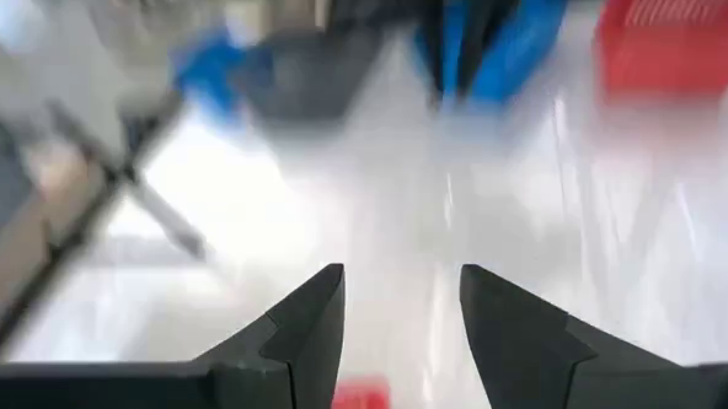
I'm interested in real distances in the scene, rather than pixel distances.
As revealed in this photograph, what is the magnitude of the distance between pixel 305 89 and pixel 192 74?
0.22 m

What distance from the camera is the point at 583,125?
36.9 centimetres

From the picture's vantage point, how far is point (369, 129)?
1.493ft

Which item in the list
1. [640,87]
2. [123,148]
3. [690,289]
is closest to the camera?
[690,289]

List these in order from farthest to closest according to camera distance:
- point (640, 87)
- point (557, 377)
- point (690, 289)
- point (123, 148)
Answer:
point (123, 148), point (640, 87), point (690, 289), point (557, 377)

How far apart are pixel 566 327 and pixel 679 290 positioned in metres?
0.27

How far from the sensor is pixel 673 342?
0.25m

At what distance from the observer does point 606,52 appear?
350mm

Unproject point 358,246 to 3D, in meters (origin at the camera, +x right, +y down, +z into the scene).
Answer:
(-0.005, 0.038, 0.360)

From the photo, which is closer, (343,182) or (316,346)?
(316,346)

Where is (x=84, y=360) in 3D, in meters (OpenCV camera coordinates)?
(-0.269, 0.150, 0.378)

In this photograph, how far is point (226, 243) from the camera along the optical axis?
41.1 centimetres

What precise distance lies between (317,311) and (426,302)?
9.73 inches

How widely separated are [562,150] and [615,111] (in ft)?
0.23

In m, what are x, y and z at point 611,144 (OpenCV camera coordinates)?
(0.218, -0.053, 0.347)

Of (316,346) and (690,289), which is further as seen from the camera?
(690,289)

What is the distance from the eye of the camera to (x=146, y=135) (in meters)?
0.60

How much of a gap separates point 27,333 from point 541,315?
537 millimetres

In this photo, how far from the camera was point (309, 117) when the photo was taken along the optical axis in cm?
49.1

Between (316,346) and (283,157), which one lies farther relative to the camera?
(283,157)

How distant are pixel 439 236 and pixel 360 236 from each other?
0.07 metres

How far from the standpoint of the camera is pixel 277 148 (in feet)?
1.59

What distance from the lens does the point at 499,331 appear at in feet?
0.27
